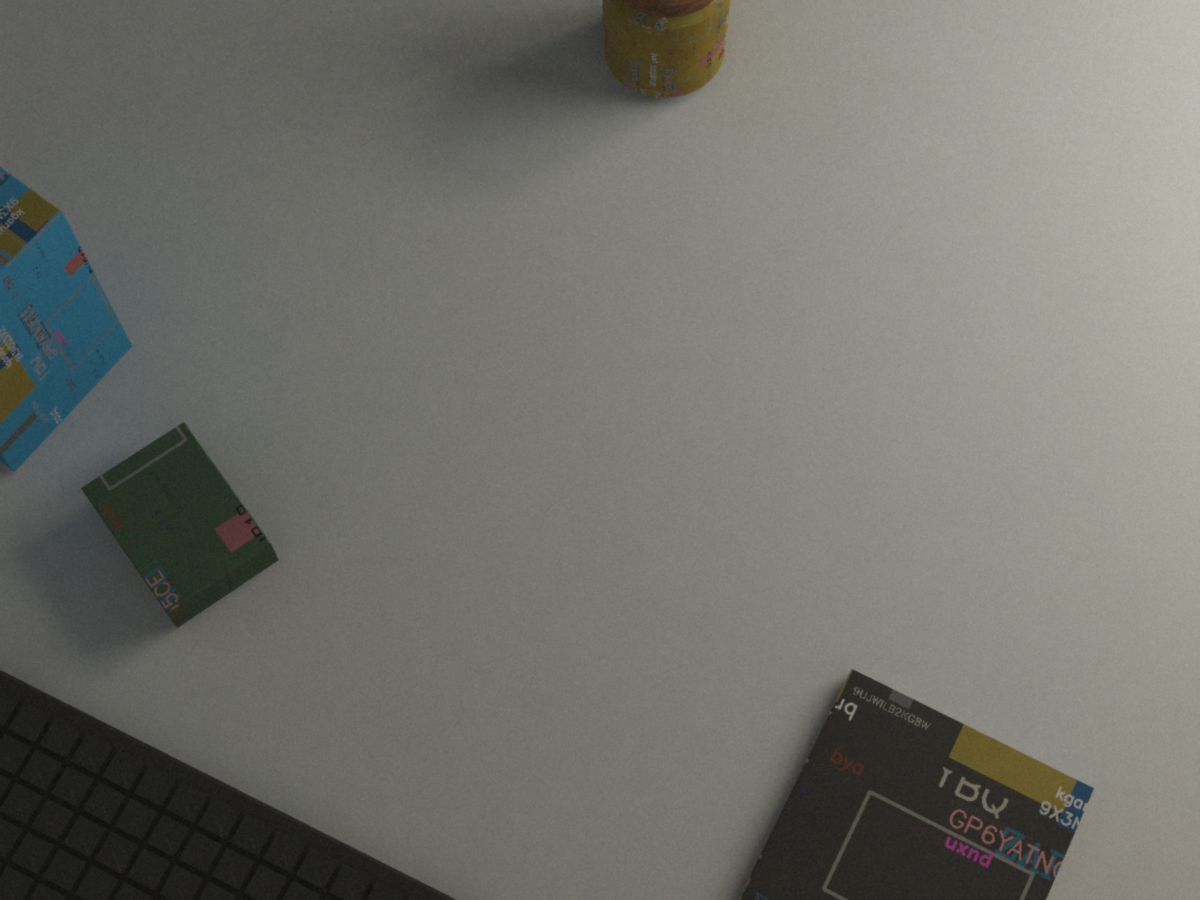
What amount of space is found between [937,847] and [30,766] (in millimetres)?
466

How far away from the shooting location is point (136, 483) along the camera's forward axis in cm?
105.9

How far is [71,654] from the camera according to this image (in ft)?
3.452

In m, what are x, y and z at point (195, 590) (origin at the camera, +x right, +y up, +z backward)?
(-0.213, -0.074, -1.036)

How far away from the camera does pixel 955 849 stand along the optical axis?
1000mm

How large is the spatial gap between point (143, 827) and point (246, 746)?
0.067 meters

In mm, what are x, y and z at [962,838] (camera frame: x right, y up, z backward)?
(185, -198, -1002)

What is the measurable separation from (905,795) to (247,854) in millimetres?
337

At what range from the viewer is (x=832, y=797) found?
1010 millimetres

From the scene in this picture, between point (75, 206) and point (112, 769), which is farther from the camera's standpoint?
point (75, 206)

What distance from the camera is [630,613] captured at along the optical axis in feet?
3.479

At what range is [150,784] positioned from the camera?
1009 millimetres

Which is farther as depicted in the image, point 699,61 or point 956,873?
point 699,61

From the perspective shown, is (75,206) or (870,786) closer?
(870,786)

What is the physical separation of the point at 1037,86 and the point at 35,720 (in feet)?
2.237

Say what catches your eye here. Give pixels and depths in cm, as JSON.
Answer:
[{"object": "box", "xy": [180, 524], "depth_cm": 105.0}]

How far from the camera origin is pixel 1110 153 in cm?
116.7

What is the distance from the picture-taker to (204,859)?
0.994 m
